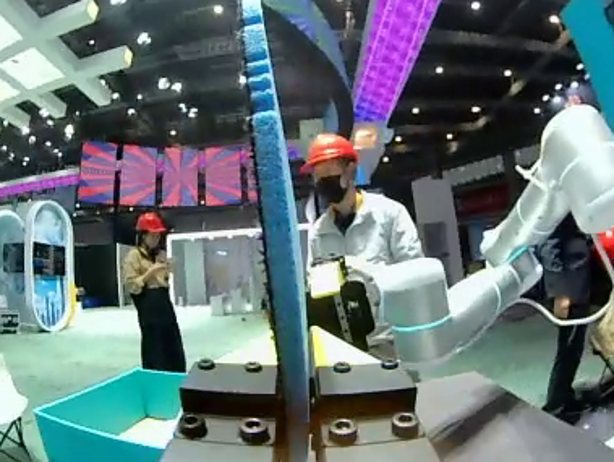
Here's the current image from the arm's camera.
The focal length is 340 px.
Estimate, in the real 3D scene, the distance from the surface at column 503, row 122 to the surface at column 337, row 5.
4.61 meters
Which is more close to camera, the surface at column 136, row 185 or the surface at column 337, row 5?
The surface at column 337, row 5
How far is the surface at column 132, row 171 away from the surface at column 464, row 33?
6.98 meters
What is the depth value of the surface at column 136, row 192?
6.70 meters
